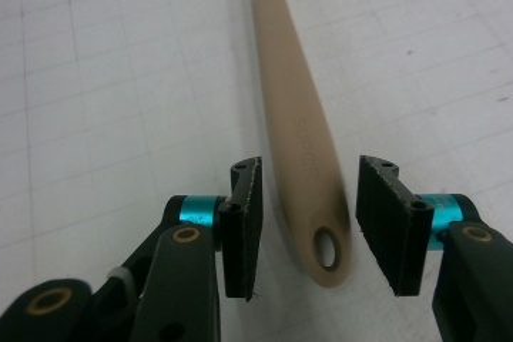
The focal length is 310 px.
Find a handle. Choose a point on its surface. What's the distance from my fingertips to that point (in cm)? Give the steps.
Where the fingertips would meet: at (303, 194), depth ≈ 11.2 cm
Handle: at (302, 153), depth ≈ 9.4 cm
Ahead = object depth - fingertip depth = 9.4 - 11.2 = -1.8 cm
Right of the fingertips ≈ -0.2 cm
Down from the fingertips ≈ -1.4 cm
Distance = √(ahead² + right² + down²) = √((-1.8)² + (-0.2)² + (-1.4)²) = 2.3 cm
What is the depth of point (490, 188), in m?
0.114
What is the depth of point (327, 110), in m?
0.129
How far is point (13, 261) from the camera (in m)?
0.110
